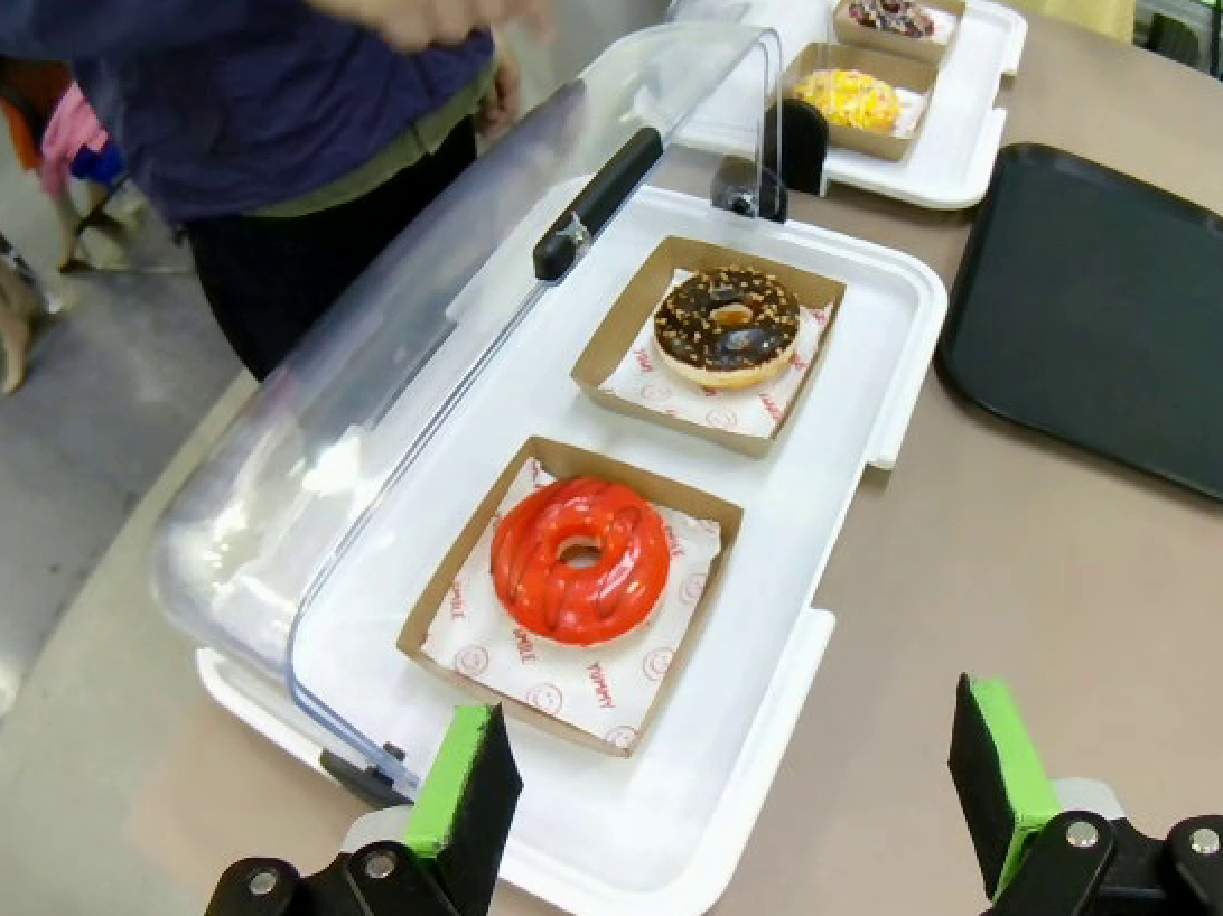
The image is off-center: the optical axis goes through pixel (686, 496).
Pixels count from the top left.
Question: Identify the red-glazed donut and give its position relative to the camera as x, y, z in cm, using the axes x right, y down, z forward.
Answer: -5.6, 5.3, 39.0

